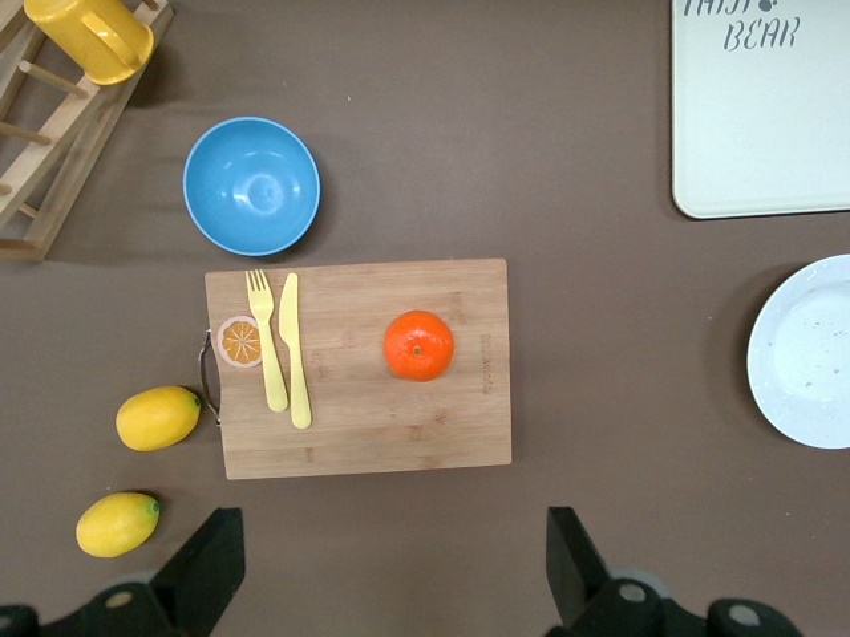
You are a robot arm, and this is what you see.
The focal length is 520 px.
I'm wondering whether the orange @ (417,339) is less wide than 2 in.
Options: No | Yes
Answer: No
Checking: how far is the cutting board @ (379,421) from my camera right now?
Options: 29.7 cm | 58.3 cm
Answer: 58.3 cm
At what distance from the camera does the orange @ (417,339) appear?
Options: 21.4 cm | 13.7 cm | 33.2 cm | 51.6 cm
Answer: 51.6 cm
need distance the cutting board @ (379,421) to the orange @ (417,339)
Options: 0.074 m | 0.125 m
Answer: 0.125 m
